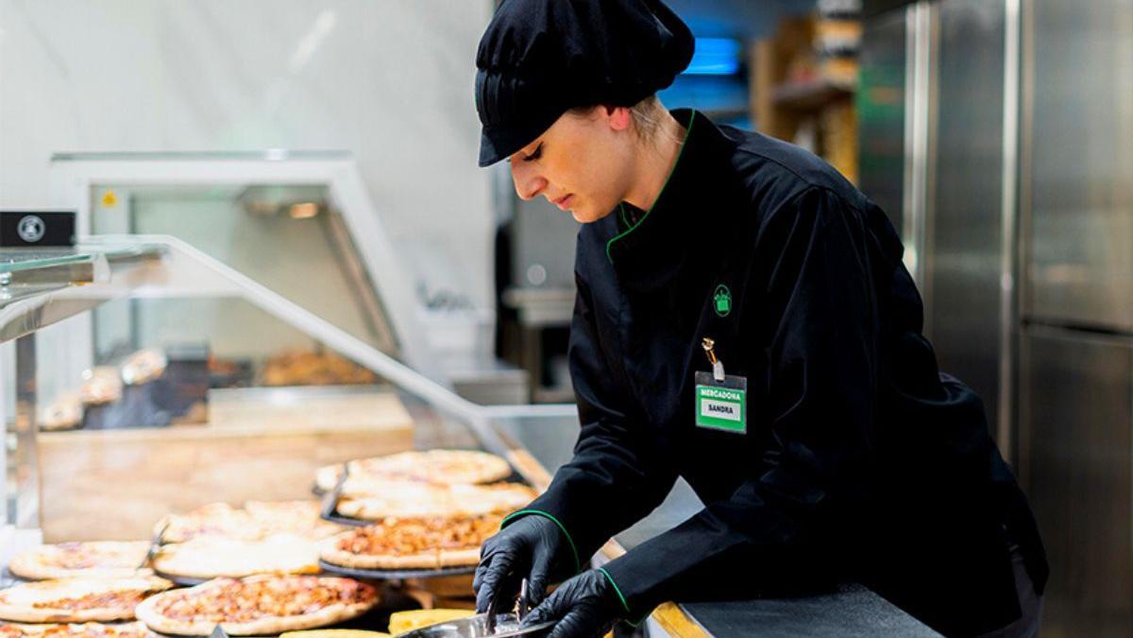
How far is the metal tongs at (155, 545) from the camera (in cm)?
213.2
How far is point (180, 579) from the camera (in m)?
1.954
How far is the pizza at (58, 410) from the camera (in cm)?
243.4
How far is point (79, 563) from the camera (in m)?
2.045
